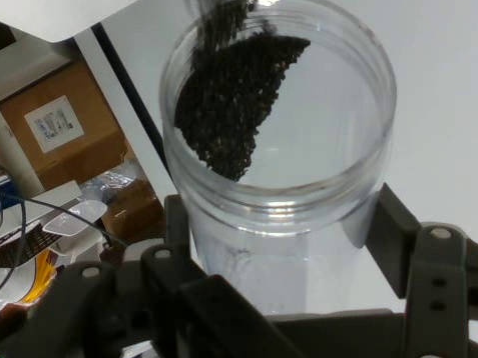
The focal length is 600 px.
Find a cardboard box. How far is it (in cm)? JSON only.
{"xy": [67, 132], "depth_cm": 133.6}
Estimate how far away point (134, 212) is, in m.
1.823
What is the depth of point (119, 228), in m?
1.849
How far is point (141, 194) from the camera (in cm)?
178.5
